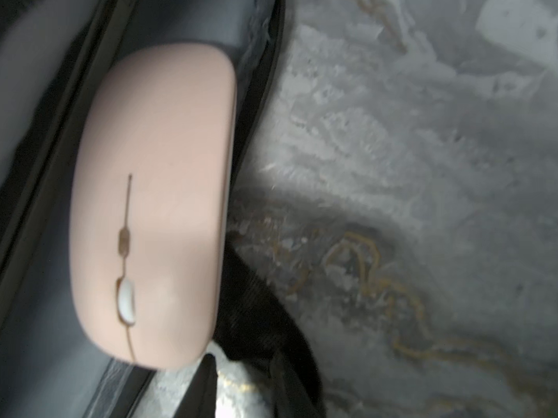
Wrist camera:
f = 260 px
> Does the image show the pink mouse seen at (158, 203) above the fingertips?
Yes.
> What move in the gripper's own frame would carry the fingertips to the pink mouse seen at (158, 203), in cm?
Shift 3 centimeters to the left, 6 centimeters up and 1 centimeter forward.
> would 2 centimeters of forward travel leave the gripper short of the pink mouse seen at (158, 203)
No.
